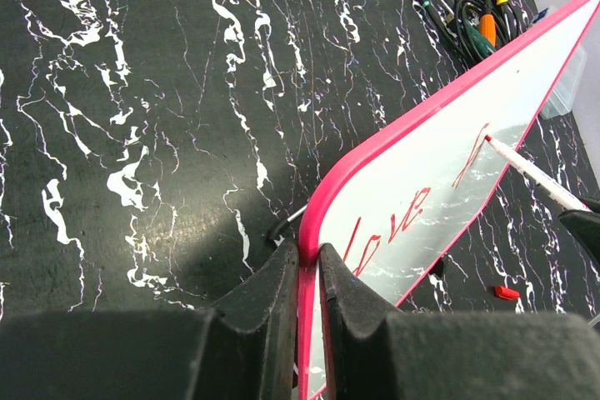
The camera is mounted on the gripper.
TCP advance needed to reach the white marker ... 8.1 cm
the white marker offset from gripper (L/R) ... 17.3 cm right
